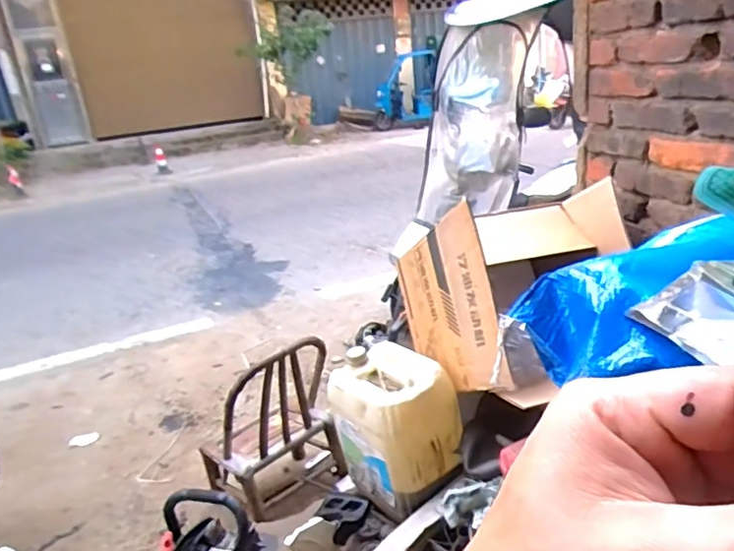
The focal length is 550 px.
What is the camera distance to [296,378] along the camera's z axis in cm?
159.7

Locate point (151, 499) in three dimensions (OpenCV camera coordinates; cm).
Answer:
(-72.6, 75.2, 185.1)

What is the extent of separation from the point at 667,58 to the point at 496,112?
1.664 meters

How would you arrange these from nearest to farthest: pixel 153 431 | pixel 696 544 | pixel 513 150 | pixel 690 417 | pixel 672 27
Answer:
1. pixel 696 544
2. pixel 690 417
3. pixel 672 27
4. pixel 153 431
5. pixel 513 150

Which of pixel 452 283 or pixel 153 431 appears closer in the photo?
pixel 452 283

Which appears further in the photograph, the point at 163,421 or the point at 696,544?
the point at 163,421

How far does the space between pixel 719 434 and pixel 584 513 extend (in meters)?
0.043

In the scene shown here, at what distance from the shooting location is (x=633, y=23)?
117.7 centimetres

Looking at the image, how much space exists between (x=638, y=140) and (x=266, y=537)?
130.0cm

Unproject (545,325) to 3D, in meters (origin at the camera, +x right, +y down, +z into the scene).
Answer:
(0.115, 0.032, 0.355)

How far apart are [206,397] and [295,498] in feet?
3.704

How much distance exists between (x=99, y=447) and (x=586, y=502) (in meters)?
2.464

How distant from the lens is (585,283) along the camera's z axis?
358mm

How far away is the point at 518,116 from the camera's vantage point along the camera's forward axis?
255.6 centimetres

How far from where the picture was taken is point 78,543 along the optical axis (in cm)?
170.6

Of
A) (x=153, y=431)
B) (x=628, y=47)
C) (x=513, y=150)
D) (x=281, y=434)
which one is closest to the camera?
(x=628, y=47)

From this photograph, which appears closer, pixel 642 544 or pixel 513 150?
pixel 642 544

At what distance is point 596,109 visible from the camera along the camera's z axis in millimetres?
1336

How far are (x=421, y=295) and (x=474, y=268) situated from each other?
1.040ft

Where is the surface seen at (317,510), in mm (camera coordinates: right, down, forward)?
(-130, 616, 1448)

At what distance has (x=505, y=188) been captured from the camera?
8.769ft

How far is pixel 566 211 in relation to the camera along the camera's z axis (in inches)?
52.38

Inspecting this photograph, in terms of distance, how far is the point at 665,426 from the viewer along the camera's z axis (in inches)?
6.00
